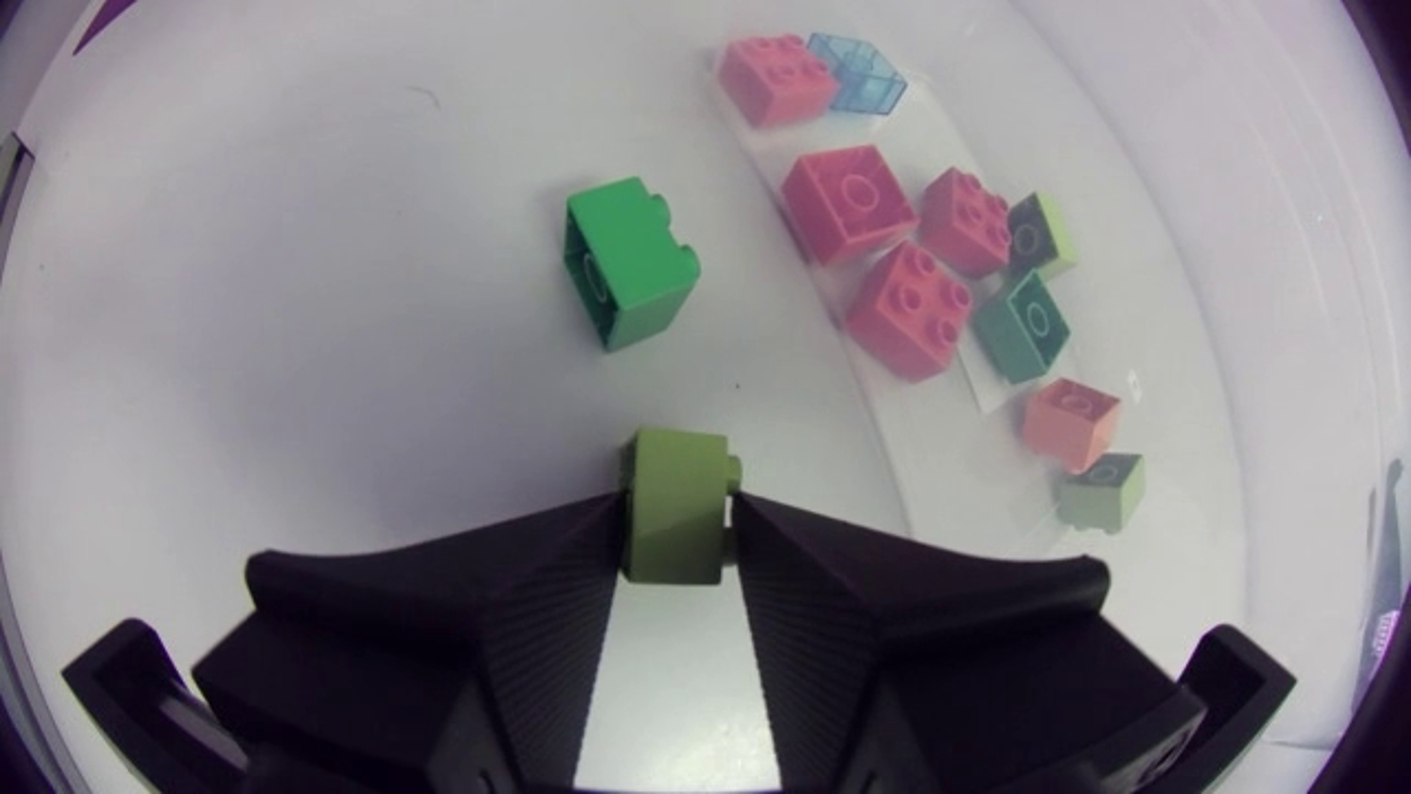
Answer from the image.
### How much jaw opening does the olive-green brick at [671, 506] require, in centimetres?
Roughly 1.9 cm.

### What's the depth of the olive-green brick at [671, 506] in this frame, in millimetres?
The camera is 95 mm from the olive-green brick at [671, 506].

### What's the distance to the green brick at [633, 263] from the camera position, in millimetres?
108 mm.

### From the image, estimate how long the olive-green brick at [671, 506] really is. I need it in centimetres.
Around 3.1 cm, longest side.

